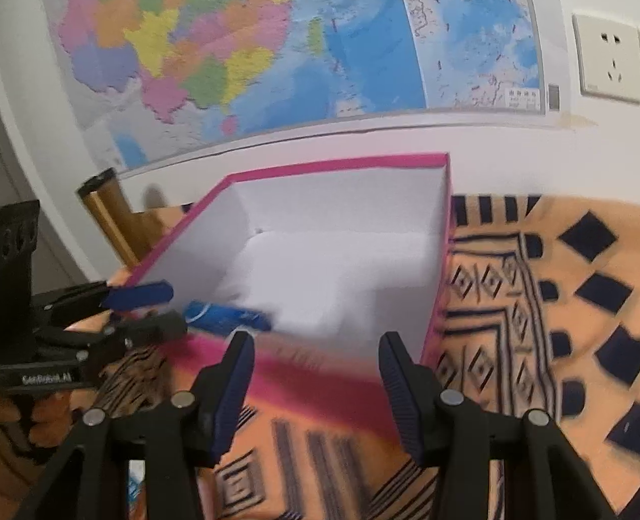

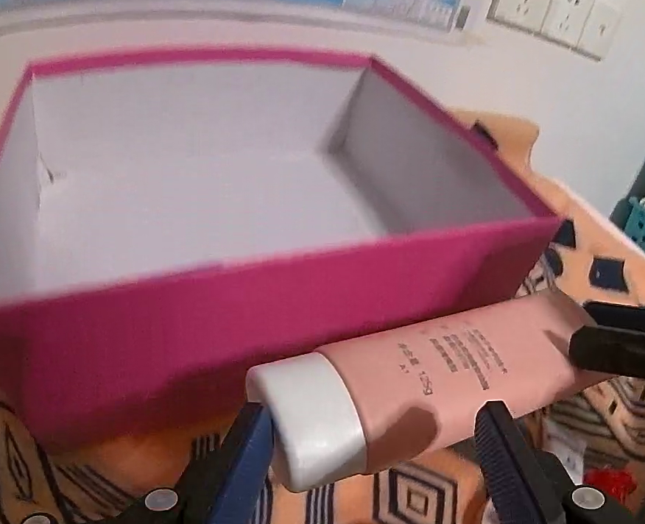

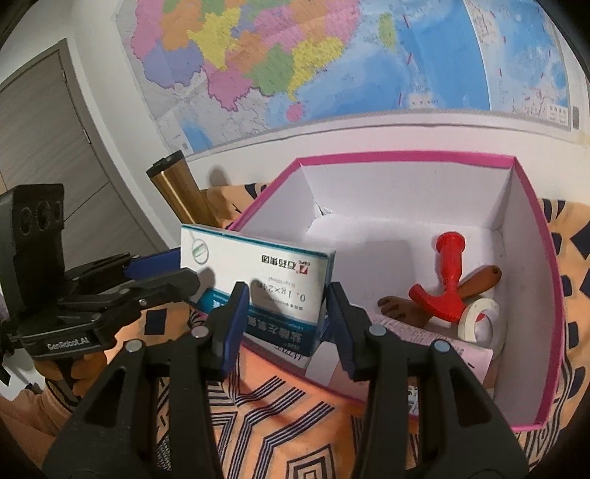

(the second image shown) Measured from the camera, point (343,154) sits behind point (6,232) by 25 centimeters.
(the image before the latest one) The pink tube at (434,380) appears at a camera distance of 13 centimeters.
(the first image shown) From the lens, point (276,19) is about 28 centimeters away.
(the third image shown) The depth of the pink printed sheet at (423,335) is 14 centimeters.
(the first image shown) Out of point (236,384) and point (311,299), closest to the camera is point (236,384).
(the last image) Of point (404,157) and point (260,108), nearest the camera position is point (404,157).
